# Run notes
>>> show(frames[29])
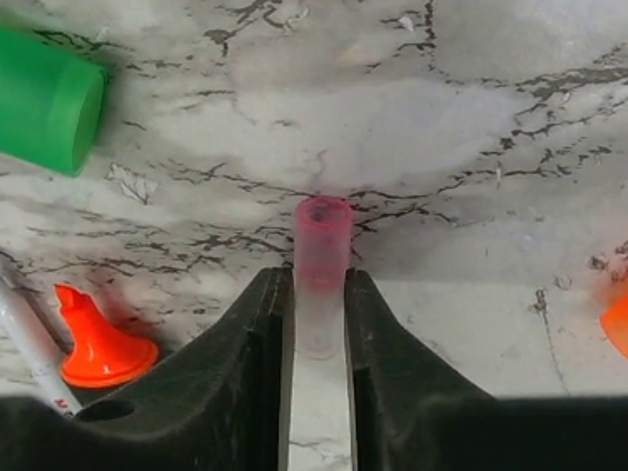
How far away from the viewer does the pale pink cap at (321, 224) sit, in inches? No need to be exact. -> 6 inches
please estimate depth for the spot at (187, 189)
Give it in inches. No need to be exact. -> 6 inches
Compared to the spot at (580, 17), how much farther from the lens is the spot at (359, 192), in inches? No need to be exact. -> 1 inch
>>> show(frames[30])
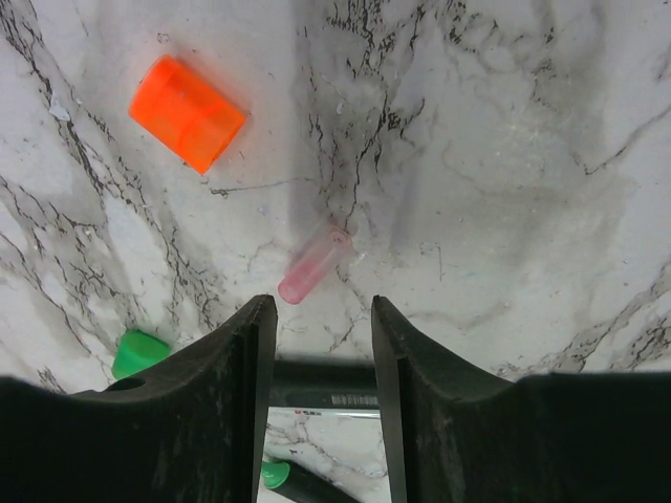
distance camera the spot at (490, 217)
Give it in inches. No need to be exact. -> 6 inches
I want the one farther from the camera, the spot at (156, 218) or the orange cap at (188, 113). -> the spot at (156, 218)
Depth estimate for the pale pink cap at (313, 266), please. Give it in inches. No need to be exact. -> 7 inches
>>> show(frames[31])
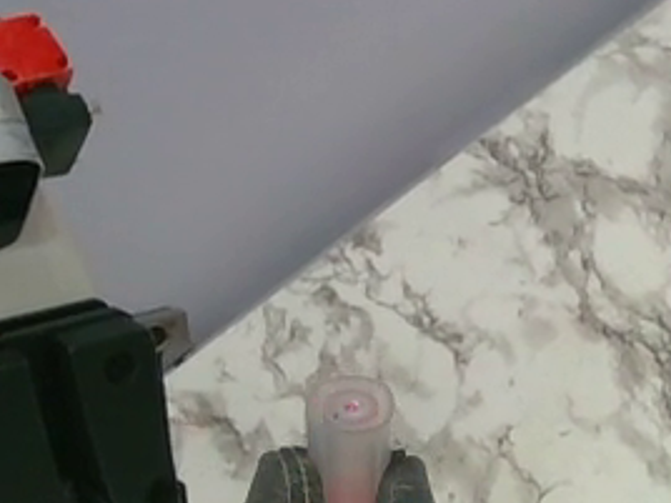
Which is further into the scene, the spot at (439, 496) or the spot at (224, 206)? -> the spot at (224, 206)
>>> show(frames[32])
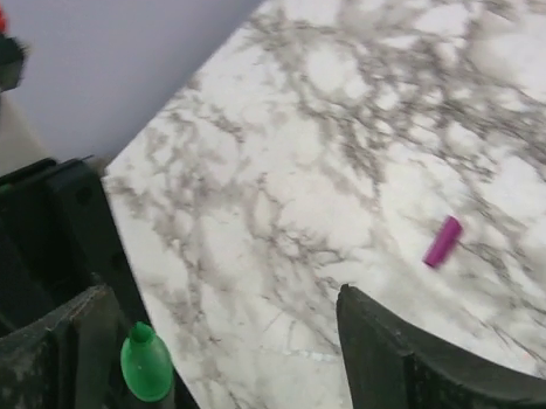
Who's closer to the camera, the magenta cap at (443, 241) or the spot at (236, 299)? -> the magenta cap at (443, 241)
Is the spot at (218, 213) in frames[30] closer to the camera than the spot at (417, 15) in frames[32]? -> yes
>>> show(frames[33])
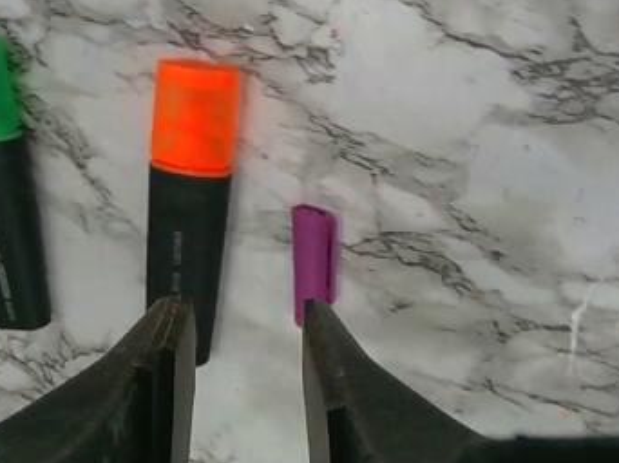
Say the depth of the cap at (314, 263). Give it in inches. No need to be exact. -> 9 inches
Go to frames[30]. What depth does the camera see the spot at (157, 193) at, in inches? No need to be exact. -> 7 inches
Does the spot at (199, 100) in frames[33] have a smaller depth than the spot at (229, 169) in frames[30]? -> no
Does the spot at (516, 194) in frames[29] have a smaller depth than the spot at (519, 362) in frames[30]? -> yes
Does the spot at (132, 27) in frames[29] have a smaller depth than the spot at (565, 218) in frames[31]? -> yes
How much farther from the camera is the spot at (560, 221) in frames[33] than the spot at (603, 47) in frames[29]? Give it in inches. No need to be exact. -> 4 inches
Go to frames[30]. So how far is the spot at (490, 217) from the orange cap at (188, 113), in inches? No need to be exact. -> 4 inches
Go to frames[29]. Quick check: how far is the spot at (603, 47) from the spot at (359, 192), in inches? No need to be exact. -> 2 inches
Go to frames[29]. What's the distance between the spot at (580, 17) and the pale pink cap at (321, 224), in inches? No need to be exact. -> 3 inches
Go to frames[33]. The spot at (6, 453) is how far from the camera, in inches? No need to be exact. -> 3 inches
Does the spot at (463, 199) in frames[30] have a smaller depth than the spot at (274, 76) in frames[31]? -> yes
